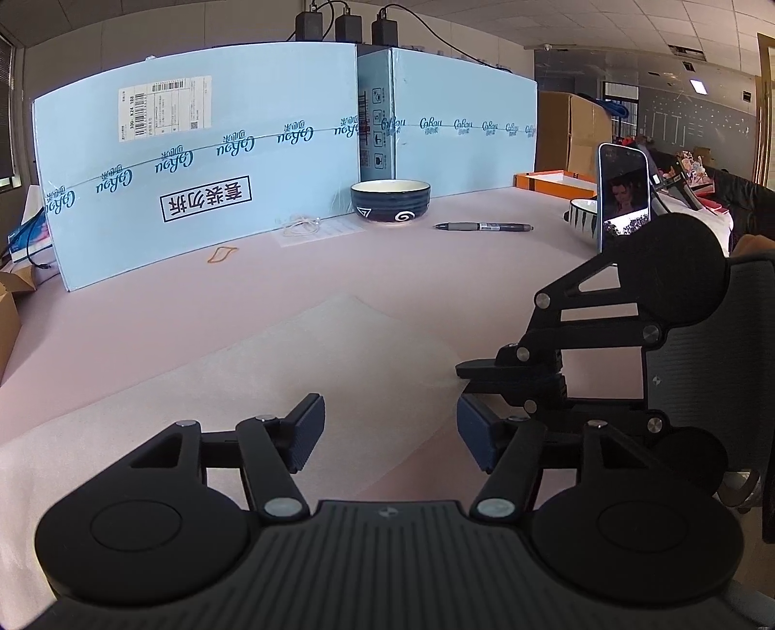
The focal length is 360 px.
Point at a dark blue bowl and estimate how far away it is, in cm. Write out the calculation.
Pixel: (380, 200)
Edge pixels: (351, 201), (428, 201)
Size in the image = 428 − 351 = 77 px
Physical size ≈ 10.5 cm
Depth = focal length × physical size / size in the image = 360 × 10.5 / 77 = 49.1 cm
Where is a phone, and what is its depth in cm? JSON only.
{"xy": [623, 167], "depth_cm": 34.4}
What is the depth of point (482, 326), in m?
0.26
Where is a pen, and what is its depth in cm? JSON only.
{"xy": [442, 226], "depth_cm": 47.0}
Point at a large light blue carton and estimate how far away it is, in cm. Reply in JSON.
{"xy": [165, 156], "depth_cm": 37.0}
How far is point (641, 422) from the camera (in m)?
0.12
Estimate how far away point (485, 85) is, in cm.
61.7
